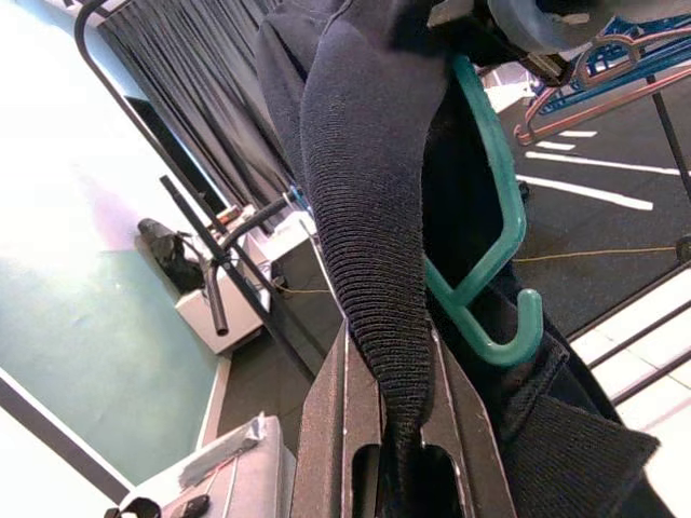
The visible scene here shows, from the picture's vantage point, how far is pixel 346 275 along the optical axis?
0.082 meters

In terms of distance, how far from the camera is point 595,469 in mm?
78

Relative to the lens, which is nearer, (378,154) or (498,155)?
(378,154)

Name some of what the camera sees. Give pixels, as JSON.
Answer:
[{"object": "green hanger", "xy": [512, 219]}]

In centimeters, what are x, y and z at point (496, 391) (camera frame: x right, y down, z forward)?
(3.4, 3.1, 9.8)

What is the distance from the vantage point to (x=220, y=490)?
0.964 meters

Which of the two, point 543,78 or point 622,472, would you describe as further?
point 543,78

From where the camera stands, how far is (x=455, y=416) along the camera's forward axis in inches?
2.70

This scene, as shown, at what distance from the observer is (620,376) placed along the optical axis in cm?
104.3

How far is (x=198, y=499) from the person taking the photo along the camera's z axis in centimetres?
95.7

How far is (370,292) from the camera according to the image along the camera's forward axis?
0.261 ft

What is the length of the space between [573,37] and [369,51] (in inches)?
2.89

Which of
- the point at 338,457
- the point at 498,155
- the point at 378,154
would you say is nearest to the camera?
the point at 338,457

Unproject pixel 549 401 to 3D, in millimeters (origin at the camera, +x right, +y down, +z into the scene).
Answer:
(44, 32, 93)

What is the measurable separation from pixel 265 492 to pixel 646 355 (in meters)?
0.949

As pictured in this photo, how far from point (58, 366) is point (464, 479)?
152.8 cm

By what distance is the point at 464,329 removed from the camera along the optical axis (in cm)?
10.3

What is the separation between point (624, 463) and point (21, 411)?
1.384 meters
